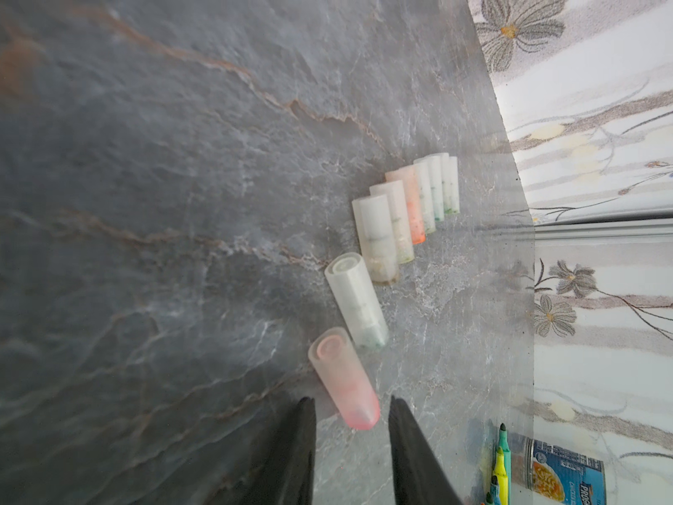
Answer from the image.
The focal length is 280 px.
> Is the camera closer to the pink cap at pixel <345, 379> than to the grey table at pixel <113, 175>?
No.
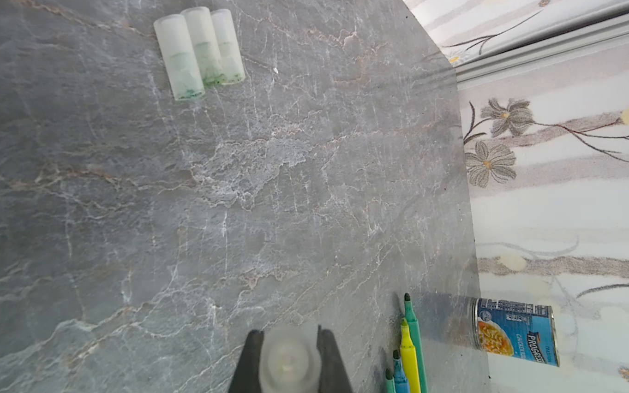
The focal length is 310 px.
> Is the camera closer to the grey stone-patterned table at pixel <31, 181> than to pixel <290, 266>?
Yes.
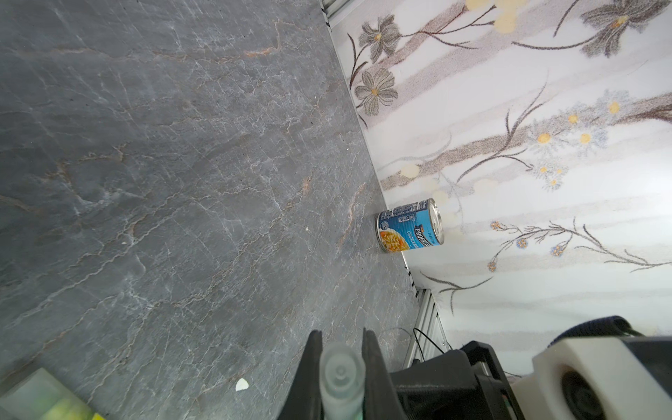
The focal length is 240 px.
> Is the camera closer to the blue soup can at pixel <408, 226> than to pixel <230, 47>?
No.
